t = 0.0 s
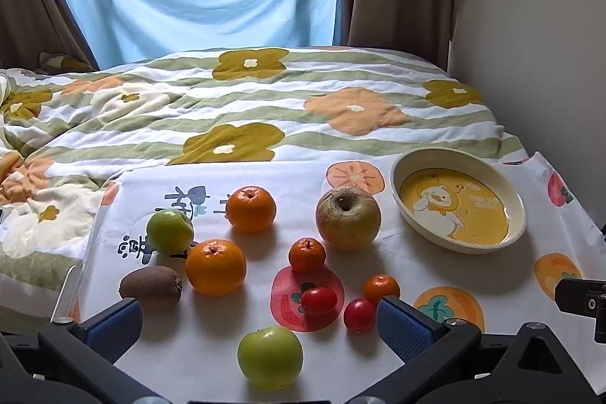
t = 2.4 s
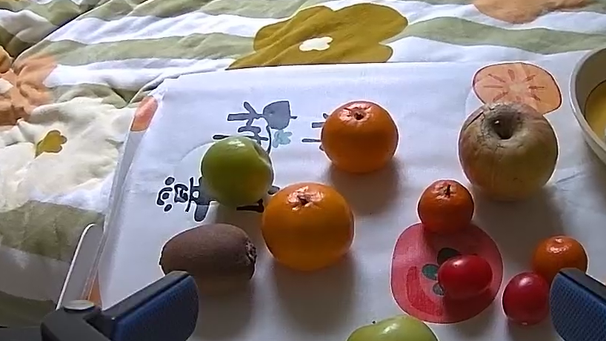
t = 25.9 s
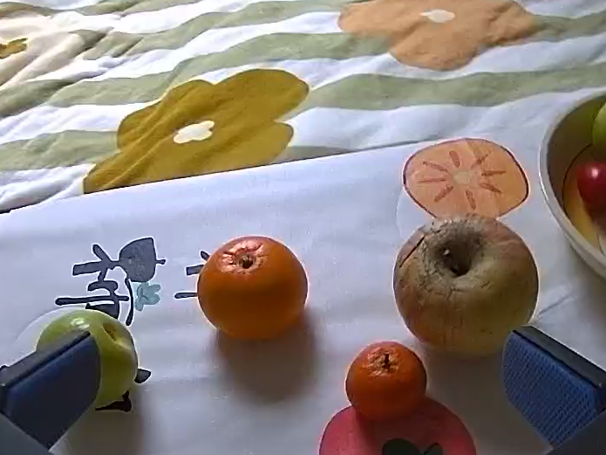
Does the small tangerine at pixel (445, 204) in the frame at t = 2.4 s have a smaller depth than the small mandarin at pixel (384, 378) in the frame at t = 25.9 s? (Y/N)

N.

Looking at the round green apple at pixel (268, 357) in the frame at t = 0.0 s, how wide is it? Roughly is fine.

Around 5 cm.

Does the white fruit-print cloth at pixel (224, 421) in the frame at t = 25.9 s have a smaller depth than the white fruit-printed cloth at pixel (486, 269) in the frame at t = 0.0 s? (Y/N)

Y.

